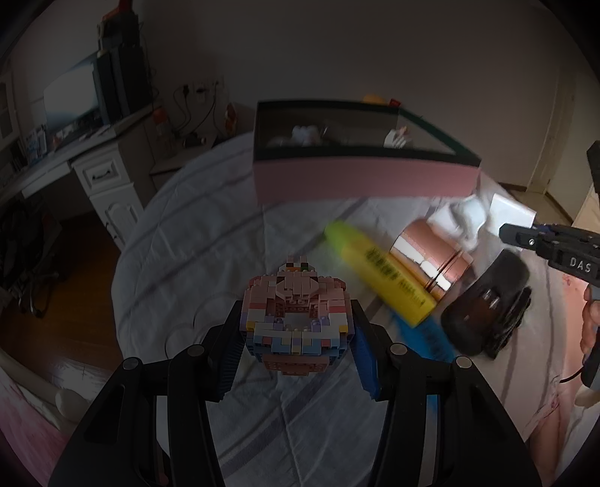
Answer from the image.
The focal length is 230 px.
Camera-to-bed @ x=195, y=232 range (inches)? 7.6
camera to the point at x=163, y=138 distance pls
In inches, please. 35.0
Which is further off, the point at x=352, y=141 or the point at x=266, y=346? point at x=352, y=141
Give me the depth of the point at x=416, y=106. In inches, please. 46.5
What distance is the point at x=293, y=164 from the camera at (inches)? 7.8
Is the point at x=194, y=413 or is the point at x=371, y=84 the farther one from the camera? point at x=371, y=84
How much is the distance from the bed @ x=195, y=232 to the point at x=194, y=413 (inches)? 6.6
